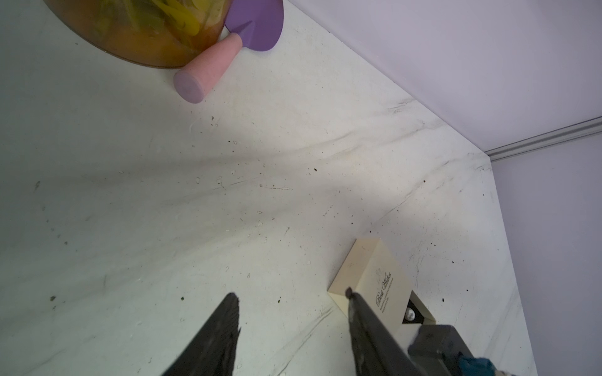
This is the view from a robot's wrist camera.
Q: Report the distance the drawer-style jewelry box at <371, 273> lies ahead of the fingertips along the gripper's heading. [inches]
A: Approximately 4 inches
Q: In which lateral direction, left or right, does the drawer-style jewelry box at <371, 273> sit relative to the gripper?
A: Right
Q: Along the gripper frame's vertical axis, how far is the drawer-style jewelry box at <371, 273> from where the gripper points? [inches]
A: 4 inches down
